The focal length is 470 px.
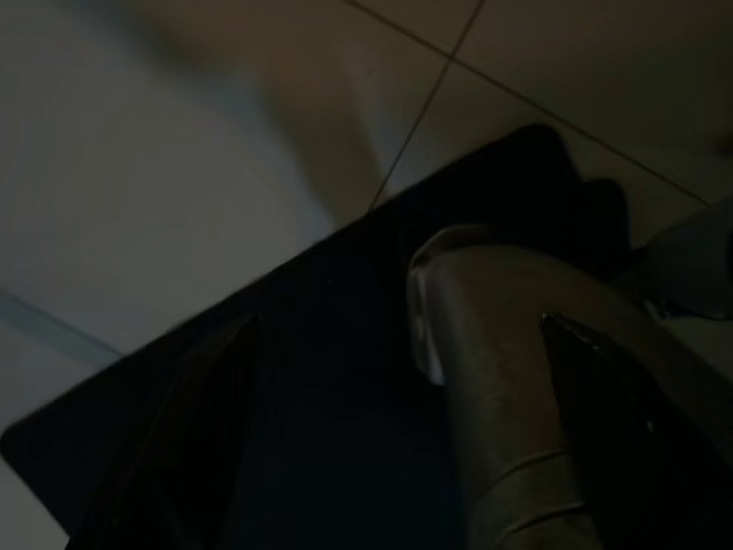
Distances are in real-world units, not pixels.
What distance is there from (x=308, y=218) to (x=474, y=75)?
0.932 ft

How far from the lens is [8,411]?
688 millimetres

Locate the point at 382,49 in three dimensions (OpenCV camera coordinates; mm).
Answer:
(21, -283, 575)

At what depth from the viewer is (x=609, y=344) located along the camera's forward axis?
86 mm

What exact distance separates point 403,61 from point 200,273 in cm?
39.0

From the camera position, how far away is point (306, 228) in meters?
0.627

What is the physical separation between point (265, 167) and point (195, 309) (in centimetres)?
22.4

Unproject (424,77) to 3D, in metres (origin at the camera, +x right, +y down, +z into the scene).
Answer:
(0.074, -0.252, 0.584)

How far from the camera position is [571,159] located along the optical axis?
61.3 centimetres

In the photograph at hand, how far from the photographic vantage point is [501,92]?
0.589m

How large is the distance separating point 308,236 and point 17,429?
545 mm

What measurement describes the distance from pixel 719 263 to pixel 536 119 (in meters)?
0.328

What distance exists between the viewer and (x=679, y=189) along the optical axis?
629 mm

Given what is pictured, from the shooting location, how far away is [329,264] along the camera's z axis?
0.635 metres

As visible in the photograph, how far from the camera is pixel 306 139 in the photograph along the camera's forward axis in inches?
23.64

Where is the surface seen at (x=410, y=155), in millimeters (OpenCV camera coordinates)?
(58, -157, 607)

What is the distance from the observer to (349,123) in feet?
1.957

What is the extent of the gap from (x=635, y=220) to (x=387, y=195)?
353mm
